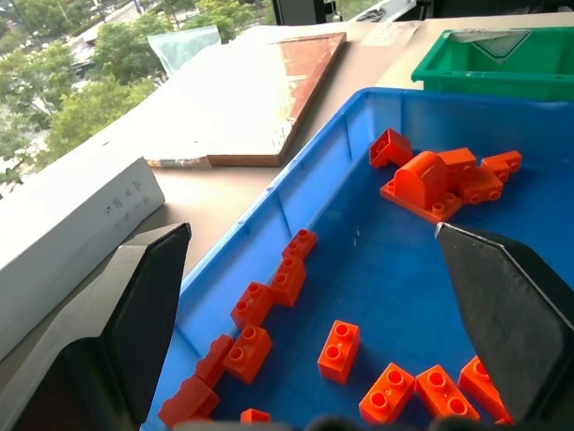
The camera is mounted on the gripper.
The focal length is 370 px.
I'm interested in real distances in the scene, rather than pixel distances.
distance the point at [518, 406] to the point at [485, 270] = 2.7 cm.
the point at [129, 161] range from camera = 33.6 cm.
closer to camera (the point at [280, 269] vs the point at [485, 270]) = The point at [485, 270].
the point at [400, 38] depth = 58.9 cm.
